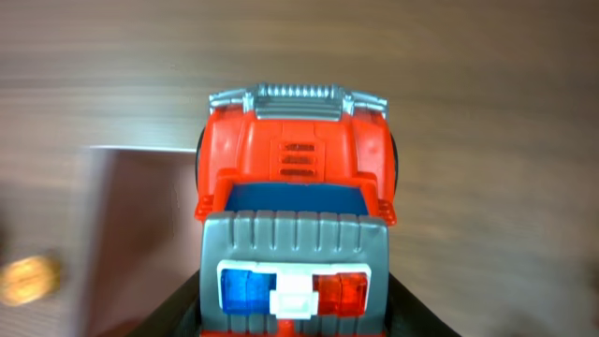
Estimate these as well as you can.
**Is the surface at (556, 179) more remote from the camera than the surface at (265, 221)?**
Yep.

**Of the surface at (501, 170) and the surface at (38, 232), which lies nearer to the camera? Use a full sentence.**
Measured from the camera, the closer of the surface at (501, 170) and the surface at (38, 232) is the surface at (501, 170).

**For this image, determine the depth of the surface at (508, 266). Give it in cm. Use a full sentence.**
The distance between the lens and the surface at (508, 266) is 31.1 cm.

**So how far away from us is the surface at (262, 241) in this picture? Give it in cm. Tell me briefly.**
The surface at (262, 241) is at a depth of 7.2 cm.

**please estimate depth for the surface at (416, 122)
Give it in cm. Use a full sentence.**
Looking through the camera, the surface at (416, 122) is about 34.4 cm away.

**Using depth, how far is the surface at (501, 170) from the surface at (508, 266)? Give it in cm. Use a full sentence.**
The distance from the surface at (501, 170) to the surface at (508, 266) is 10.0 cm.

